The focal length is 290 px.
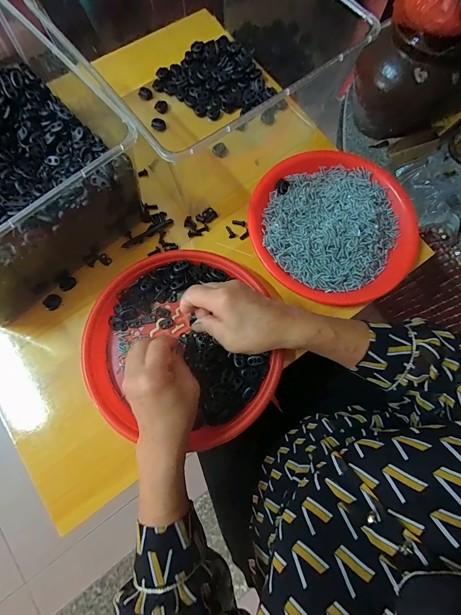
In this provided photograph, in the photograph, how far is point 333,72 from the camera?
1.08m

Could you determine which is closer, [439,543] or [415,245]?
[439,543]

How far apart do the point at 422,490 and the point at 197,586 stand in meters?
0.21

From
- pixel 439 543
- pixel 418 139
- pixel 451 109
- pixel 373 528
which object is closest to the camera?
pixel 439 543

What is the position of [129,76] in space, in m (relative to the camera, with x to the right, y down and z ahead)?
(-0.169, -0.388, 0.483)

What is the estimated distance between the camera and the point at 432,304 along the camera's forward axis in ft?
2.53

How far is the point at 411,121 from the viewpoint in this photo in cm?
93.6

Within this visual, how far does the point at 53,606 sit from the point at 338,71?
189.8cm

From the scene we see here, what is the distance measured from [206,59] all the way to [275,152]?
0.20 metres

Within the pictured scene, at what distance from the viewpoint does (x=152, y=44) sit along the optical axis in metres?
0.49

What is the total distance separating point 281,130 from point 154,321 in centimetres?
36.4

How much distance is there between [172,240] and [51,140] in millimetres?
213

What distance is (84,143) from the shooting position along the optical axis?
0.37m

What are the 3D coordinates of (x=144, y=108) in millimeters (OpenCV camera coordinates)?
(-139, -321, 464)

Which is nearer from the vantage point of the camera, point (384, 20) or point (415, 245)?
point (415, 245)

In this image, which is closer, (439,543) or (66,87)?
(439,543)

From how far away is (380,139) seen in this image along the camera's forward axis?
38.16 inches

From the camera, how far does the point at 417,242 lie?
0.40m

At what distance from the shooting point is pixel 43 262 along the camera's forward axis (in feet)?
1.19

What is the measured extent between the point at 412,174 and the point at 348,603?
99.2 centimetres

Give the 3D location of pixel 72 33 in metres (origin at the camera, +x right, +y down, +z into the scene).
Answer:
(-0.488, -0.845, 0.888)

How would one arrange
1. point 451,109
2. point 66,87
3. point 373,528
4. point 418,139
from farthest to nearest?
point 418,139 → point 451,109 → point 66,87 → point 373,528

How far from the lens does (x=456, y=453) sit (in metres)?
0.21
